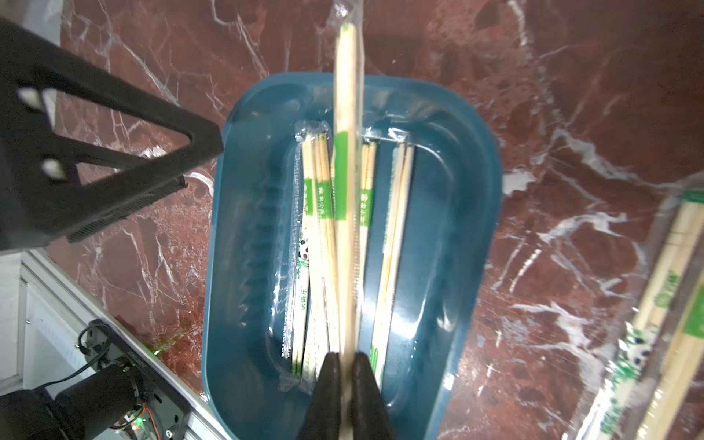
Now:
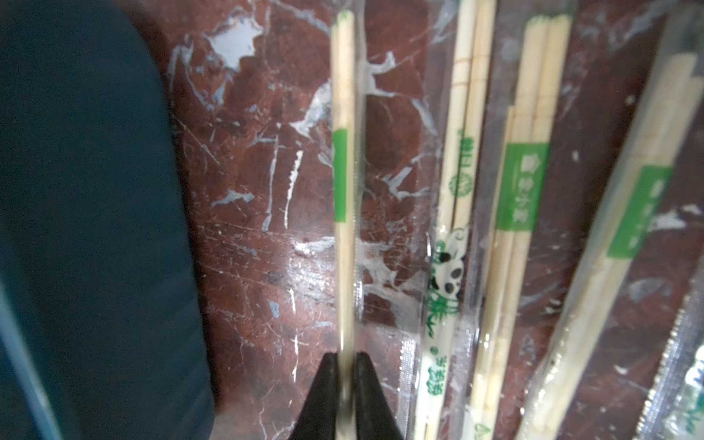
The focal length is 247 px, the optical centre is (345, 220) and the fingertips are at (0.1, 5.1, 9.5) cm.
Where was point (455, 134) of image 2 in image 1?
[665, 271]
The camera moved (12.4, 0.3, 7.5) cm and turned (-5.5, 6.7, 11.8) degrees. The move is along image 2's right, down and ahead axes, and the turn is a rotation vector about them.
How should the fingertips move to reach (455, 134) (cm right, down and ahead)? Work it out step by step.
Match in image 1: (665, 271)
Lens distortion: small
Without the rotation = (665, 271) rotated by (5.5, -6.7, -11.8) degrees = (598, 187)
Parallax in x = 598 - 455 = 143 px
Pixels from centre = 598 - 345 = 253 px
Depth = (focal length * move right - pixels from centre * move ahead) / parallax = (247 * 12.4 - 253 * 7.5) / 143 = (3062.8 - 1897.5) / 143 = 1165.3 / 143 = 8.1 cm
Right of the camera: about 3.6 cm
Down from the camera: about -2.6 cm
Offset = (right, down, depth) - fingertips = (3.6, -2.6, 8.1) - (0.1, 5.1, 9.5) = (3.5, -7.7, -1.4) cm
Between the fingers? no
